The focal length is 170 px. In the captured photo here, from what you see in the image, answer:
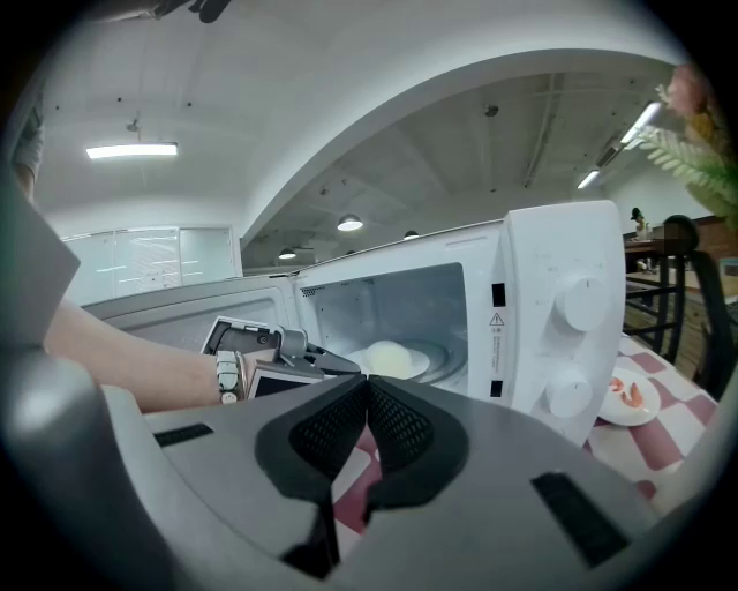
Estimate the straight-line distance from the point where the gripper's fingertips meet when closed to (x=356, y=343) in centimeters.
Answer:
35.3

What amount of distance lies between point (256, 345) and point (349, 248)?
6166 mm

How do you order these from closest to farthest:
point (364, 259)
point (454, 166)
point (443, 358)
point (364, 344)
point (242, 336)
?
point (242, 336) → point (364, 259) → point (443, 358) → point (364, 344) → point (454, 166)

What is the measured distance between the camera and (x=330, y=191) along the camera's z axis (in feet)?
11.424

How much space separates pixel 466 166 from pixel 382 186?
2.080m

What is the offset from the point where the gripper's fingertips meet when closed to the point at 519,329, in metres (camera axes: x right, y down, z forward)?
(0.128, -0.024, 0.008)

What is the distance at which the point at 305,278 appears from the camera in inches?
11.96

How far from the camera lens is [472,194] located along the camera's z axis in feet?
14.293

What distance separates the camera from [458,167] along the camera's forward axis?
10.780ft

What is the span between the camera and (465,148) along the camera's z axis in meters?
2.622

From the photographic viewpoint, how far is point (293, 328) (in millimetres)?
308

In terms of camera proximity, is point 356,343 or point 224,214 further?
point 224,214

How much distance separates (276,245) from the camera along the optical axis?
5.060 meters

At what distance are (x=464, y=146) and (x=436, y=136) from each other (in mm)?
687

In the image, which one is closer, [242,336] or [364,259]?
[242,336]

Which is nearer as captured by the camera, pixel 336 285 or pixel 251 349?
pixel 251 349

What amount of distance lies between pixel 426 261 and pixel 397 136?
11.383 ft

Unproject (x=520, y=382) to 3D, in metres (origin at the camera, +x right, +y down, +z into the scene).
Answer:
(0.130, 0.077, 0.113)

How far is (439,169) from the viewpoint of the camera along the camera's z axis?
3.365 meters

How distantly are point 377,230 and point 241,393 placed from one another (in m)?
6.239

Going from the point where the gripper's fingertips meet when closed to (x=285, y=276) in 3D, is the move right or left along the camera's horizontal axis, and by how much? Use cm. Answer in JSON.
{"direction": "left", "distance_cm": 14.9}

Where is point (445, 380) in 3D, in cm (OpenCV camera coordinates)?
(11.5, 13.1, 23.5)

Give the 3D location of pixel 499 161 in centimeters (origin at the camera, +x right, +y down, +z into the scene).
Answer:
(296.6, -302.2, 283.4)

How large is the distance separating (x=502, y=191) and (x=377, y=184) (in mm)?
3605

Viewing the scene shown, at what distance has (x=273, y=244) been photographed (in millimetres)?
5001

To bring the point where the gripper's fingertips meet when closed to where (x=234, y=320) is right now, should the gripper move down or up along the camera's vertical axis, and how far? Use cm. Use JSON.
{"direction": "up", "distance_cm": 2.4}

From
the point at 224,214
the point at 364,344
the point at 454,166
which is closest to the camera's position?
the point at 364,344
